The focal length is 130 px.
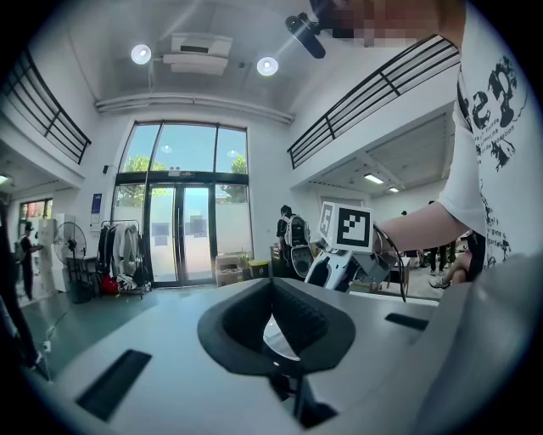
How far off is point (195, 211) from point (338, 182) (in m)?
4.730

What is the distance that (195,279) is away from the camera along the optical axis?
2.828 meters

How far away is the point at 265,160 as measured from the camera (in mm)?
3828

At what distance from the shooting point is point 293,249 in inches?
74.62

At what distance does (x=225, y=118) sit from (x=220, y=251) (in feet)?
13.235

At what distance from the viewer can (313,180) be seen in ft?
13.713

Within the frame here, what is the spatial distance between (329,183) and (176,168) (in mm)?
4955

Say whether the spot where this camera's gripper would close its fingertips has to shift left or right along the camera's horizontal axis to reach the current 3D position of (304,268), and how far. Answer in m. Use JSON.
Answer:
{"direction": "right", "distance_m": 0.499}

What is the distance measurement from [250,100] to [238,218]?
3893mm

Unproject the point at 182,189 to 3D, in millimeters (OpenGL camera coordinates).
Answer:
(-2323, 695, -2968)

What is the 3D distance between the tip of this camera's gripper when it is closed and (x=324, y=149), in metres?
3.340

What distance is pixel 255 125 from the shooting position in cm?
387.6

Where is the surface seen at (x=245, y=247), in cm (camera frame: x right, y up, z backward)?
(-70.2, -87.5, -346.9)

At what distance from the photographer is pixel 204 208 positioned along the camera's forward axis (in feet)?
10.331

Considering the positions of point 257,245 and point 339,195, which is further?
point 339,195

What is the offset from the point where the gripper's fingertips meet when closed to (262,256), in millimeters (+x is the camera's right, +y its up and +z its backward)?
(-238, -1056, -3349)

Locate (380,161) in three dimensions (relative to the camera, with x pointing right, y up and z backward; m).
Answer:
(3.010, 1.518, -2.730)

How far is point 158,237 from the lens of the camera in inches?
101.57

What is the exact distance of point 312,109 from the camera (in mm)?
3049

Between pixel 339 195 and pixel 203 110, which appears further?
pixel 339 195

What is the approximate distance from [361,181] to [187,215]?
18.936 ft

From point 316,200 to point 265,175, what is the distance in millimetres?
2005

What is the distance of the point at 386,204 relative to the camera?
16.971ft

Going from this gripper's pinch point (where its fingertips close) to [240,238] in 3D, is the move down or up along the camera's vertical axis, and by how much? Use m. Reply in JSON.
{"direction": "down", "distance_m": 0.557}
